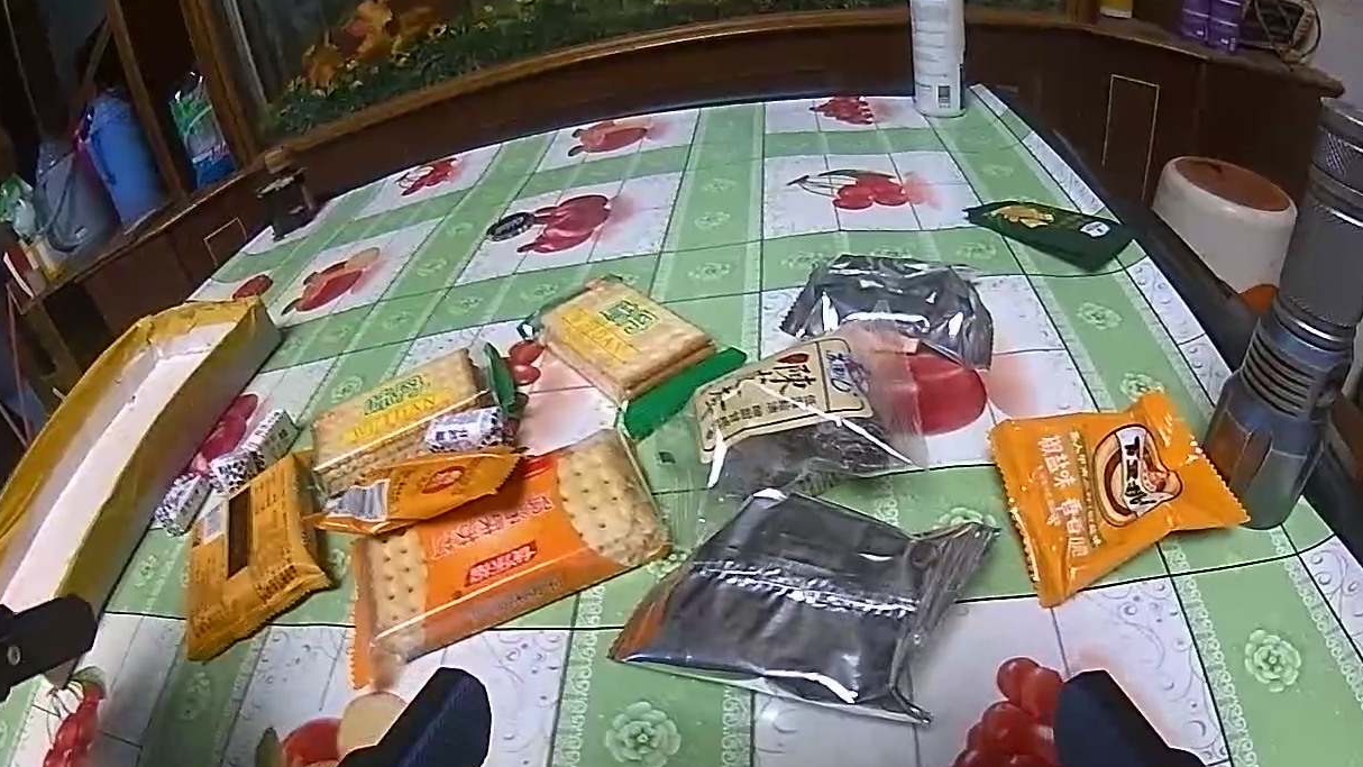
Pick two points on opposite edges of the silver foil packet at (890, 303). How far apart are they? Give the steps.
True size ≈ 8.7 cm
Edges: (801, 288), (992, 321)
Size in the image = √((992 - 801)² + (321 - 288)²) = 194 px
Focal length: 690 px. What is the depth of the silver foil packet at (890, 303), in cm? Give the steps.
Depth = focal length · true size / size in the image = 690 · 8.7 / 194 = 30.9 cm
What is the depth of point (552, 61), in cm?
108.5
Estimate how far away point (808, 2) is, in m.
1.082
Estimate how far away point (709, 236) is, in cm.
40.6
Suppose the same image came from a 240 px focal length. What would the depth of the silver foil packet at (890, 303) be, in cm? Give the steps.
Depth = focal length · true size / size in the image = 240 · 8.7 / 194 = 10.8 cm
